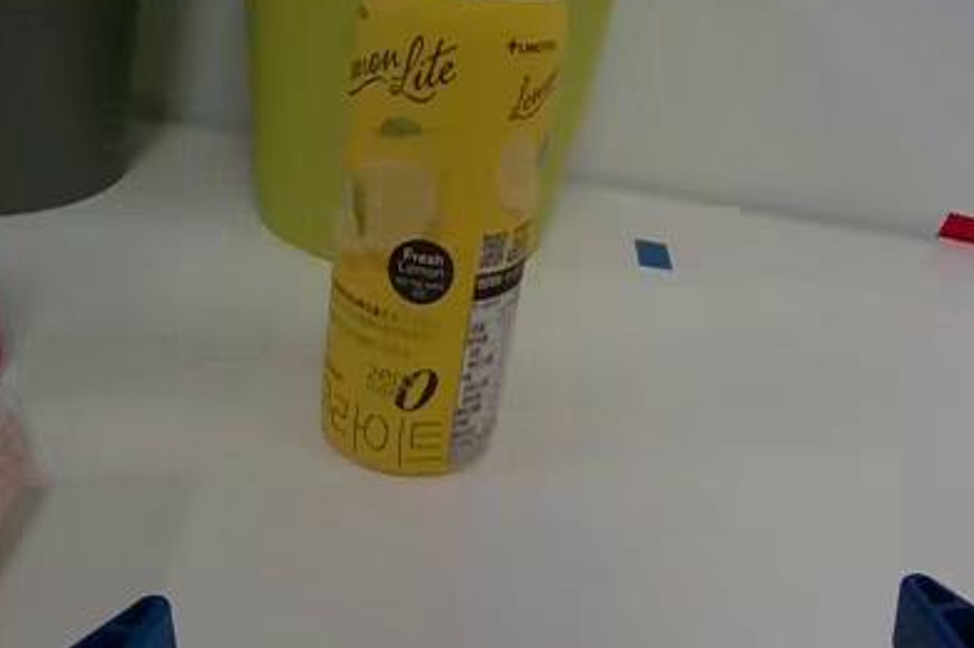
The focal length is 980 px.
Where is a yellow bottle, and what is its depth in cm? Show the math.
Position in the image: (442, 208)
Endpoints: (346, 129), (541, 156)
Apparent size = √((541 − 346)² + (156 − 129)²) = 197 px
True size ≈ 5.8 cm
Depth = focal length × true size / apparent size = 980 × 5.8 / 197 = 28.9 cm
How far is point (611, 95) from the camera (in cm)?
60.9
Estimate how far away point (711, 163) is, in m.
0.633
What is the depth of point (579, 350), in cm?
44.4
